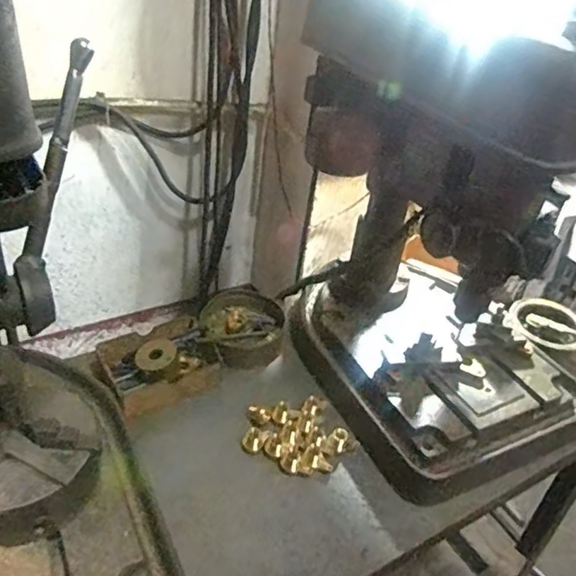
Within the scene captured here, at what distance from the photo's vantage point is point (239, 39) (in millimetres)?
1336

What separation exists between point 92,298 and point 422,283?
3.235ft

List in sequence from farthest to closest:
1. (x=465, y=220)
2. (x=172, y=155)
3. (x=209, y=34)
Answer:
(x=172, y=155), (x=209, y=34), (x=465, y=220)

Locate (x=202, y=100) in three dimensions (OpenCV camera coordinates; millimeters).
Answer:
(-225, -492, 1387)

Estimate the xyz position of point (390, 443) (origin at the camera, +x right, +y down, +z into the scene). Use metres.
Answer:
(0.148, 0.225, 0.816)

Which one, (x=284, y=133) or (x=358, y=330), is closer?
(x=358, y=330)

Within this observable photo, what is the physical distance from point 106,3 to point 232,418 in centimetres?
98.4

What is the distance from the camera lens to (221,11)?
4.234ft

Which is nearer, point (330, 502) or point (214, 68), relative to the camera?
point (330, 502)

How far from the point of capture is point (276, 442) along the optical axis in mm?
813

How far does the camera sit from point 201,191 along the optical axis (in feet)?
5.060

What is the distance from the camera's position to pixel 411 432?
31.68 inches

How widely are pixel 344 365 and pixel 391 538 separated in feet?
0.878

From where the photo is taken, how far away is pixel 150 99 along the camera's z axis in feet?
4.353

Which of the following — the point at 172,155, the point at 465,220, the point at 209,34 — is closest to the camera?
the point at 465,220

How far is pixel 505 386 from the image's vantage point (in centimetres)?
88.6

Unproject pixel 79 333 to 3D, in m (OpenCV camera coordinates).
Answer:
(-0.632, 0.137, 1.629)

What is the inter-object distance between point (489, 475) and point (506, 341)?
22.2 cm

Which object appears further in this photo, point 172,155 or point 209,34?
point 172,155

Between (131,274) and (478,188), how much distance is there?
114.8 cm

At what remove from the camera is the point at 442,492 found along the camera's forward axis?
787 mm

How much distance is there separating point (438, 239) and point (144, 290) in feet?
3.641

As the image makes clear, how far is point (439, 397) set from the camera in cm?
84.3
